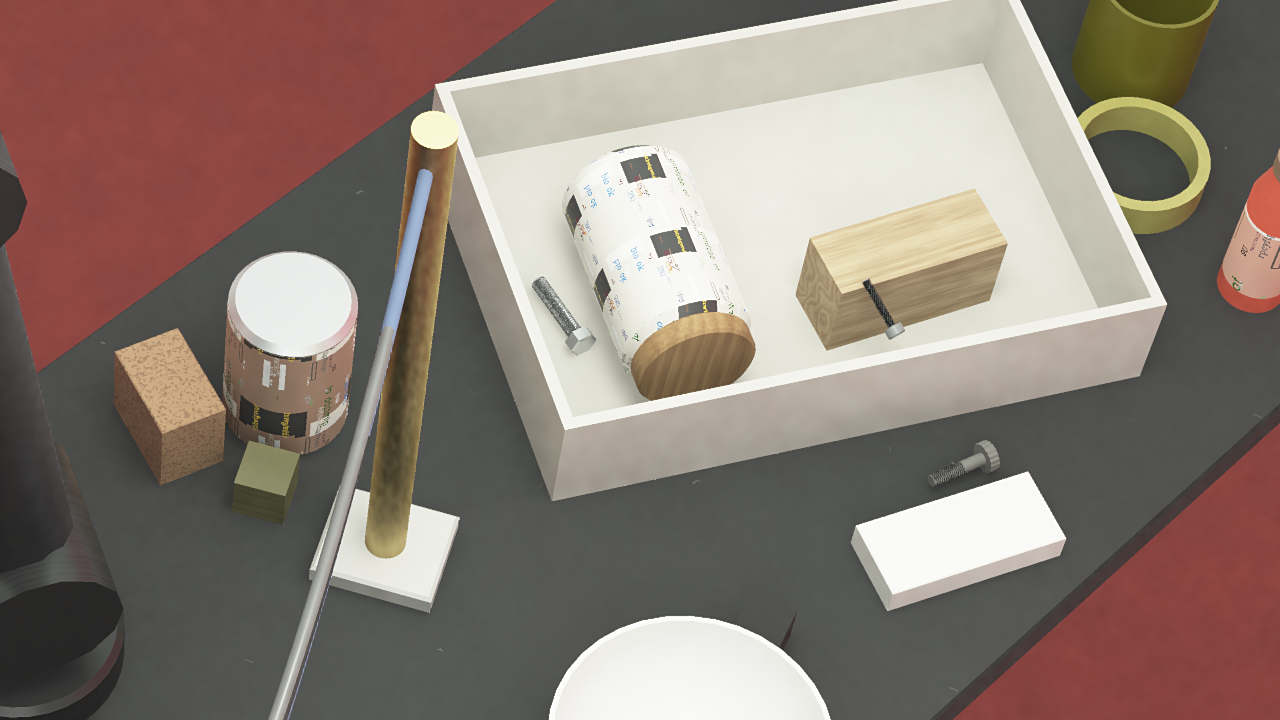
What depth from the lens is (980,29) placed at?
2516mm

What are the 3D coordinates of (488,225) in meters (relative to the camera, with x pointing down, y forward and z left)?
(-0.080, 2.334, 0.090)

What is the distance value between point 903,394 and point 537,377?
223mm

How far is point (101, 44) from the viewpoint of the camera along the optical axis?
3.643 metres

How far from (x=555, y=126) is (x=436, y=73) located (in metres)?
1.229

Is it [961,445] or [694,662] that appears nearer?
[694,662]

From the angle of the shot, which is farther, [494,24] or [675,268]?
[494,24]

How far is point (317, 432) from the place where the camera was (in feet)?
7.537

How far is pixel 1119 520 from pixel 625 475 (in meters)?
0.299

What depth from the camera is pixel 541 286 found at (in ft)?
7.837

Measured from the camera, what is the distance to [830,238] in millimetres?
2375

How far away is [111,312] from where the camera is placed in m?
3.471

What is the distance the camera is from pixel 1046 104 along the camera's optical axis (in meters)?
2.459

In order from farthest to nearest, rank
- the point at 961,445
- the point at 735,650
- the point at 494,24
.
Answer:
the point at 494,24 → the point at 961,445 → the point at 735,650

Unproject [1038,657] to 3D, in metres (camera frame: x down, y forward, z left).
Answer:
(0.255, 3.377, -0.341)

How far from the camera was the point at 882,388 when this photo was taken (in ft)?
7.655

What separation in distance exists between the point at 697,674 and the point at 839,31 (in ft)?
1.506
